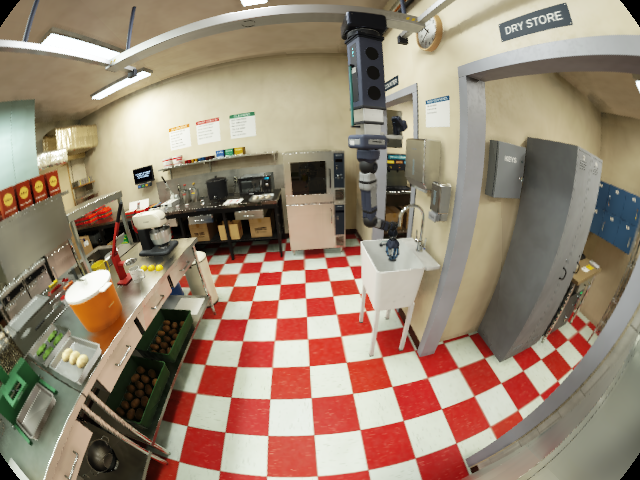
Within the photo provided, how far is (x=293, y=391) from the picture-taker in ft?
4.813

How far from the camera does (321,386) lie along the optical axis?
1506 millimetres

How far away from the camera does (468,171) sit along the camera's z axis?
1.050 m

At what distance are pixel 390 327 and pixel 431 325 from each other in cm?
58.5

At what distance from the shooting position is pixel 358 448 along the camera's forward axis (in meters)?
1.025

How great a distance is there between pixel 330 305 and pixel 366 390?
41.97 inches

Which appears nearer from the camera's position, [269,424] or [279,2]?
[269,424]

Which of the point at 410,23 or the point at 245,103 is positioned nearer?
the point at 410,23

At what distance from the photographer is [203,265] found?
7.263ft

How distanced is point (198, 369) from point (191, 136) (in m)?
3.429

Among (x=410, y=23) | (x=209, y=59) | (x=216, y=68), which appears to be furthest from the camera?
(x=216, y=68)

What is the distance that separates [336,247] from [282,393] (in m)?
2.256

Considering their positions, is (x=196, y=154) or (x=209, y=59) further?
(x=196, y=154)

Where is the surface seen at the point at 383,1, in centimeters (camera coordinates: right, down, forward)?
(61.1, -229.5, 131.4)

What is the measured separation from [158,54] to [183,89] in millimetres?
1077

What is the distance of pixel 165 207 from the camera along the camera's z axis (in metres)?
3.134

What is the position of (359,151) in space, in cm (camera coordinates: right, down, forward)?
(21.8, -48.8, 120.1)

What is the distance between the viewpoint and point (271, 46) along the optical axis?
2428 millimetres

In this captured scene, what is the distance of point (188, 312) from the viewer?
177.7 cm

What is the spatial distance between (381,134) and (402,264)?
103.5 cm

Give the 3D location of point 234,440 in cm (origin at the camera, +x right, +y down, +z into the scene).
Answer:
(-56.8, 133.2, 105.6)

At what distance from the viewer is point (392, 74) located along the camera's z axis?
5.643 ft

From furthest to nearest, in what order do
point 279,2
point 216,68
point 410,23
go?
point 216,68, point 279,2, point 410,23
